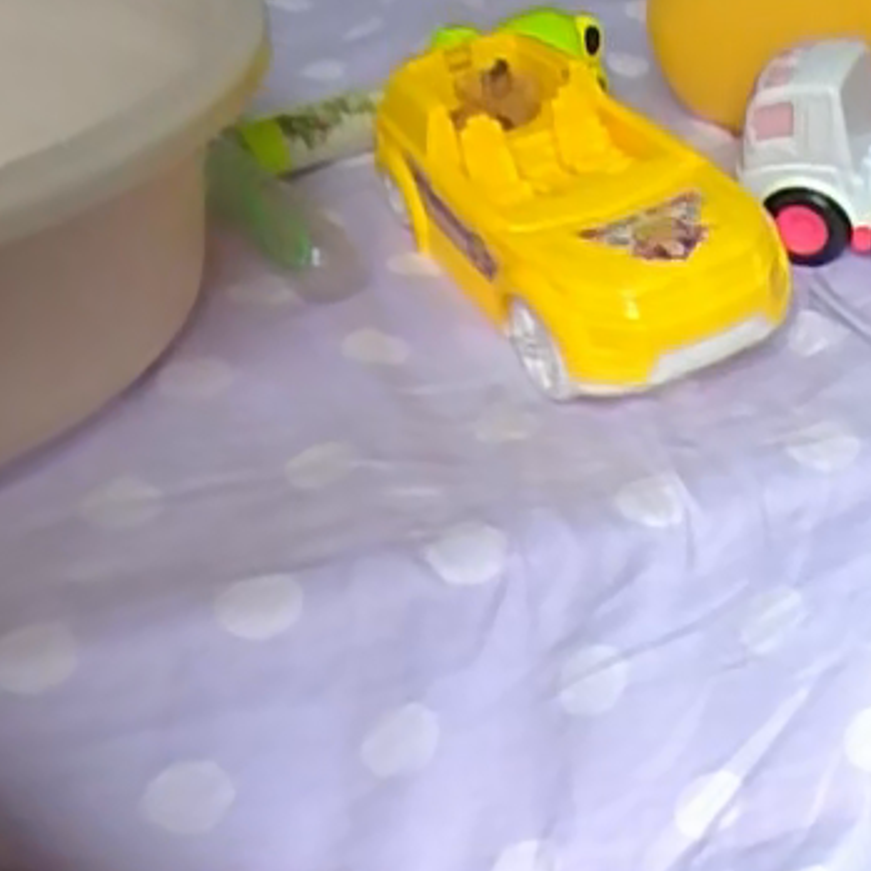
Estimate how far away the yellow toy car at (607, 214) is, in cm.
46.6
